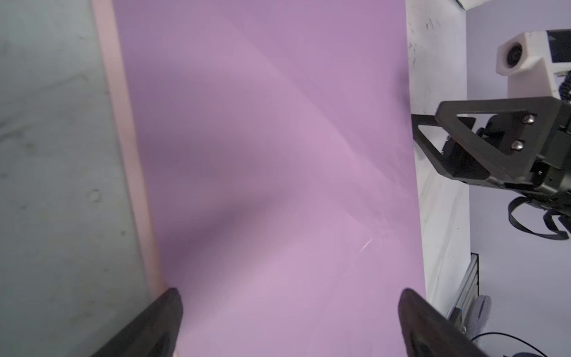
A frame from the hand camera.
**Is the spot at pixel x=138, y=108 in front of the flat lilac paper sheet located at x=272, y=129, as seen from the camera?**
yes

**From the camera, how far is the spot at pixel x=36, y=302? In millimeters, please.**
76 mm

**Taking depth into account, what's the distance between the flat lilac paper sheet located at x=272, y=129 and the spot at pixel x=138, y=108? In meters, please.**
0.06 m

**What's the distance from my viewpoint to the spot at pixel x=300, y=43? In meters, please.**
0.14 m

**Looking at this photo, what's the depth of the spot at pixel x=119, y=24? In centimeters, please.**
8 cm

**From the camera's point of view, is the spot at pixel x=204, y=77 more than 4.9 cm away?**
yes

